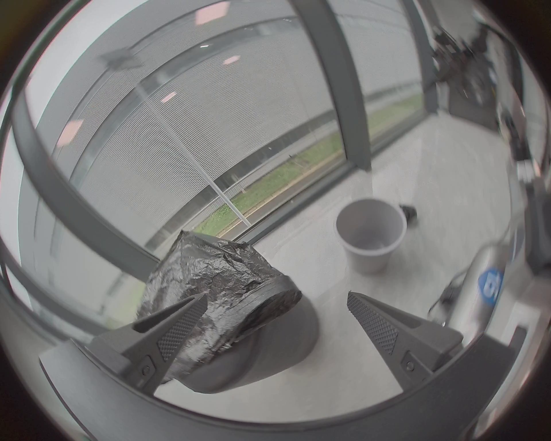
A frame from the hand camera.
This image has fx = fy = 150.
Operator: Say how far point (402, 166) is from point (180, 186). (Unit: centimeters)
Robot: about 129.0 centimeters
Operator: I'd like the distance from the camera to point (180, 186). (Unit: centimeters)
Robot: about 63.2 centimeters
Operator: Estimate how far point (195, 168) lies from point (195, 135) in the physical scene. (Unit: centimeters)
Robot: about 14.6 centimeters
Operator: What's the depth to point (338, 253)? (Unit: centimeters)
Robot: about 63.8 centimeters
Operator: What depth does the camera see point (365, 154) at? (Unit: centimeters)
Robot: about 77.6 centimeters
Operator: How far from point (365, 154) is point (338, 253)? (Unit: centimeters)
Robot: about 62.5 centimeters
